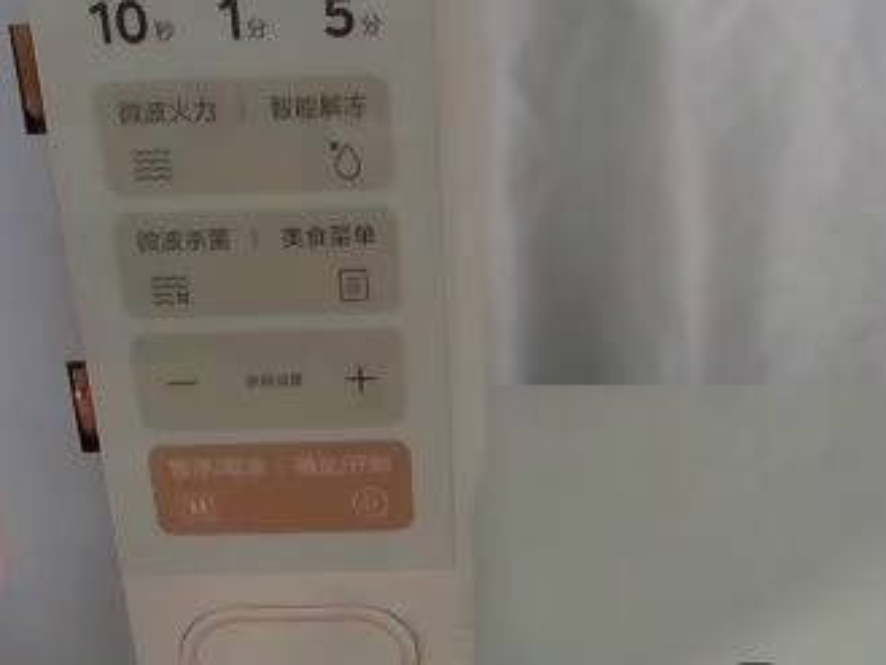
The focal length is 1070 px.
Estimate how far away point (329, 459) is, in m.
0.237
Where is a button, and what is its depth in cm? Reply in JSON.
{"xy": [356, 652], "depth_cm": 25.8}
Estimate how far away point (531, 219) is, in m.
0.570
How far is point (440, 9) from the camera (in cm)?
20.3
